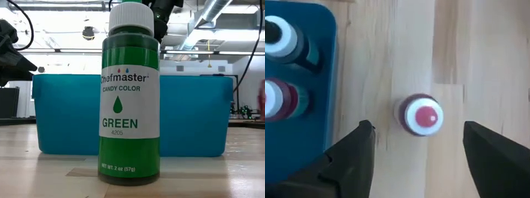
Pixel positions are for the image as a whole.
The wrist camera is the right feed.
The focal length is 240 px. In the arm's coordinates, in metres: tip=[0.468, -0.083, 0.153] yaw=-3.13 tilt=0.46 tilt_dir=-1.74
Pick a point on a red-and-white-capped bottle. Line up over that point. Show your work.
Red-and-white-capped bottle: at (420, 115)
Going straight down, the gripper lands at: (402, 122)
Offset right in the image: about 0.011 m
Offset up in the image: about 0.006 m
Image right, in the arm's axes = (cos(yaw), sin(yaw)) = (cos(-3.13), sin(-3.13)) = (-1.000, -0.012)
Image up, in the arm's axes = (-sin(yaw), cos(yaw)) = (0.012, -1.000)
Move = offset right * image right + offset up * image up = 0.011 * (-1.000, -0.012) + 0.006 * (0.012, -1.000) = (-0.011, -0.006) m
Target = tip + move = (0.468, -0.083) + (-0.011, -0.006) = (0.457, -0.089) m
Distance to move = sqrt((-0.011)^2 + (-0.006)^2) = 0.013 m
Lined up before moving (within 0.02 m)? 0.013 < 0.02, so yes
